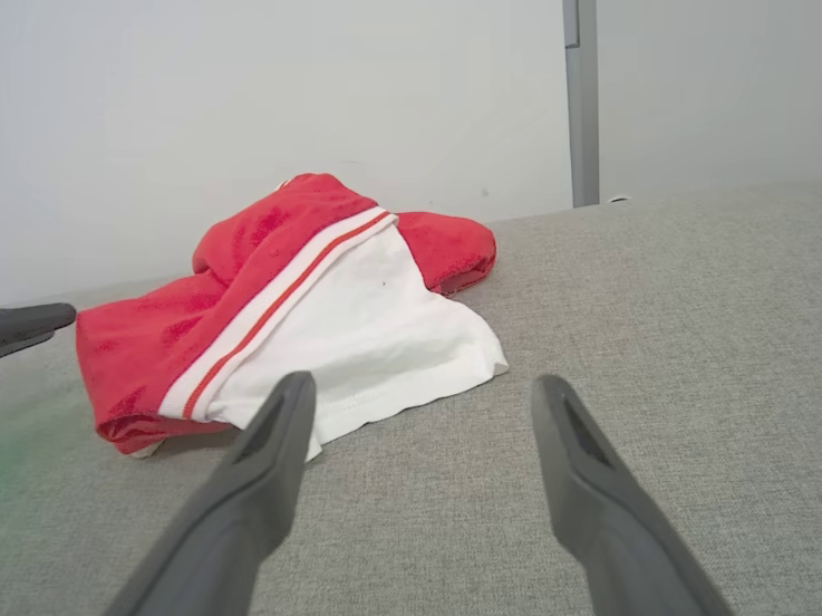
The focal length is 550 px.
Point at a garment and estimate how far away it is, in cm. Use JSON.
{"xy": [307, 296], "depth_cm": 27.4}
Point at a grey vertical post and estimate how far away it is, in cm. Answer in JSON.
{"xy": [583, 89], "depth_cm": 59.9}
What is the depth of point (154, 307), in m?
0.280
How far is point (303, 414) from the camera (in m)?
0.097
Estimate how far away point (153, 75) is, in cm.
58.9
